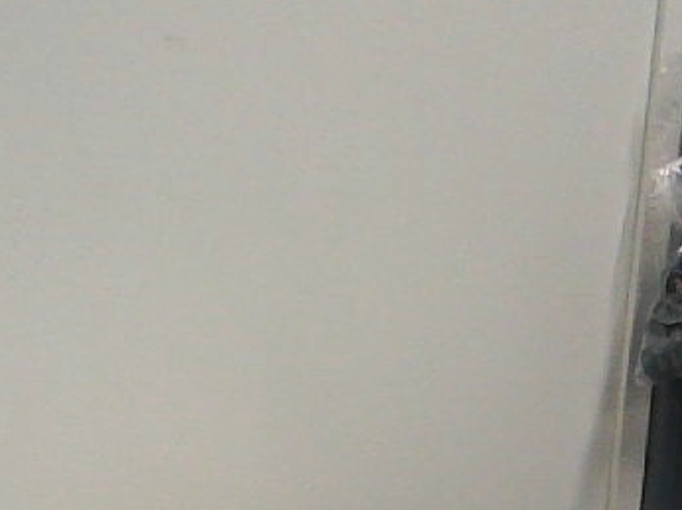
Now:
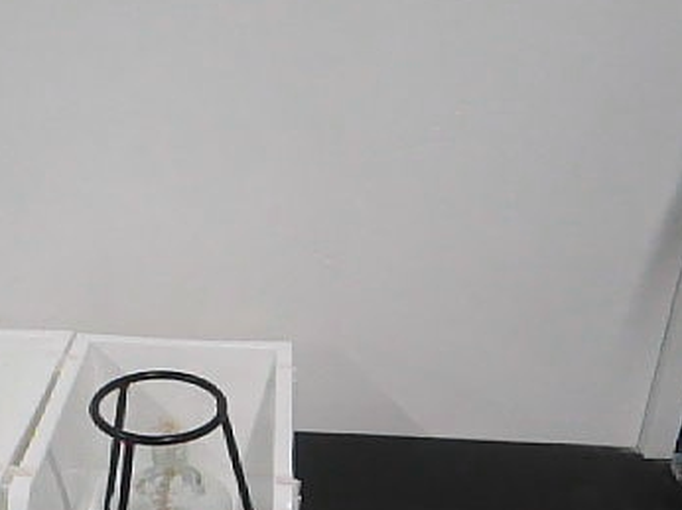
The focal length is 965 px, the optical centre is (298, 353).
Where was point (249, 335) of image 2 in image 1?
out of view
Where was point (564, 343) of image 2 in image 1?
out of view
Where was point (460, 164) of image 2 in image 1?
[414, 404]
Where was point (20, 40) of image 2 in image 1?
[62, 307]
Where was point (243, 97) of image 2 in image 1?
[238, 350]
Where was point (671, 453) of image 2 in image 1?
out of view
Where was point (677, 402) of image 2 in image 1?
out of view
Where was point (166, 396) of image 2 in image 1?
out of view
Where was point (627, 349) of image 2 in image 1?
out of view
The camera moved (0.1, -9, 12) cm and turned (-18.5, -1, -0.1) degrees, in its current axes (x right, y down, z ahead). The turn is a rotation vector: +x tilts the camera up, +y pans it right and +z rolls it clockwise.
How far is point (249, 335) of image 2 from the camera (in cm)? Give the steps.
Same point in image 1: out of view, so can't triangulate
Depth by eye ≈ 76.2 cm
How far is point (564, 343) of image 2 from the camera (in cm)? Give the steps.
Same point in image 1: out of view, so can't triangulate
Depth by eye ≈ 76.6 cm
